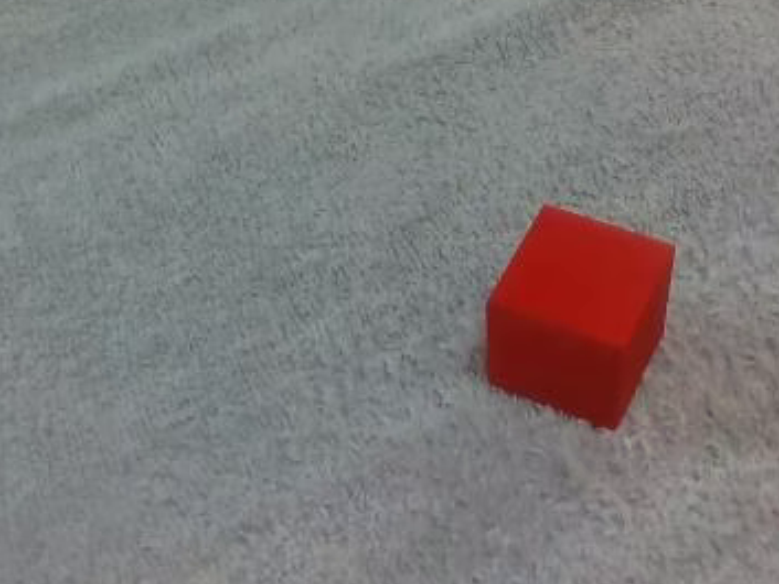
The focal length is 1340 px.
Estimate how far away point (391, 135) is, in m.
0.454
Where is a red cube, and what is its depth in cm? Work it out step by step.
Pixel: (579, 314)
Endpoints: (540, 403), (612, 223)
Size in pixels = sqrt((612 - 540)^2 + (403 - 223)^2) = 194 px
Real size ≈ 5.3 cm
Depth = focal length * real size / size in pixels = 1340 * 5.3 / 194 = 36.6 cm
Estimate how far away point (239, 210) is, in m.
0.437
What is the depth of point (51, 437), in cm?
38.2
